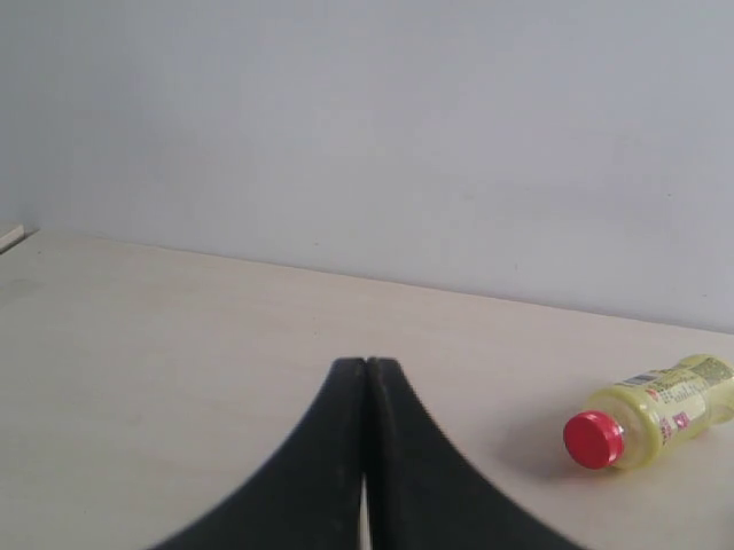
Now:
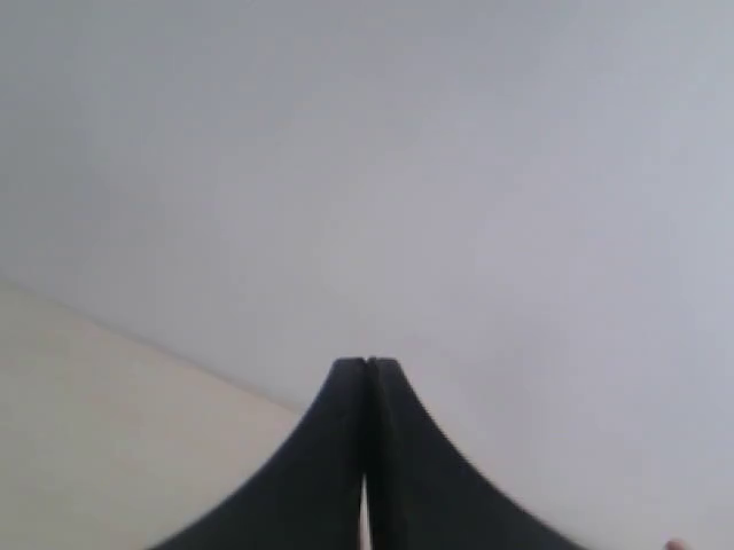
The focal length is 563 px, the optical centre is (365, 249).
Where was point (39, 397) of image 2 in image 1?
[182, 336]
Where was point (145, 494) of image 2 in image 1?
[296, 399]
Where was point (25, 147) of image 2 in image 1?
[98, 115]
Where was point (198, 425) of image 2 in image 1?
[329, 331]
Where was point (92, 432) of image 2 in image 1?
[236, 356]
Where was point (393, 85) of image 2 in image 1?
out of view
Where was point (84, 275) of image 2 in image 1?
[189, 222]
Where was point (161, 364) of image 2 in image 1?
[281, 286]
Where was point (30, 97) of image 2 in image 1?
[85, 65]
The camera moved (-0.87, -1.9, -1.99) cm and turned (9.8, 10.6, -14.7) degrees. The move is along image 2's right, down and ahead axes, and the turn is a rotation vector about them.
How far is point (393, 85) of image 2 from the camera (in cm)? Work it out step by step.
In image 1: out of view, so can't triangulate
Depth: about 56.1 cm
